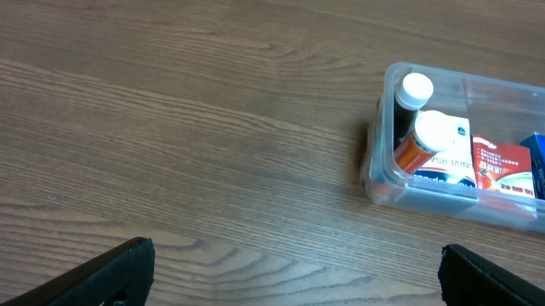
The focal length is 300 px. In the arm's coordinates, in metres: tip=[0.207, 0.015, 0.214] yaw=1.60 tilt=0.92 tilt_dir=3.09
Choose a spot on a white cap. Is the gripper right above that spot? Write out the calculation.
White cap: at (415, 92)
Spot straight below the gripper: (269, 284)
Error right in the picture ≈ 0.122 m
Error up in the picture ≈ 0.157 m
Picture right, in the arm's axes = (cos(yaw), sin(yaw)) = (cos(1.60), sin(1.60)) = (-0.029, 1.000)
Picture up, in the arm's axes = (-sin(yaw), cos(yaw)) = (-1.000, -0.029)
Move = error right × picture right + error up × picture up = 0.122 × (-0.029, 1.000) + 0.157 × (-1.000, -0.029) = (-0.161, 0.117) m
Goal = tip + move = (0.207, 0.015) + (-0.161, 0.117) = (0.046, 0.132) m
Length of the move = √((-0.161)² + 0.117²) = 0.199 m
Lined up (within 0.02 m)? 0.199 ≥ 0.02, so no
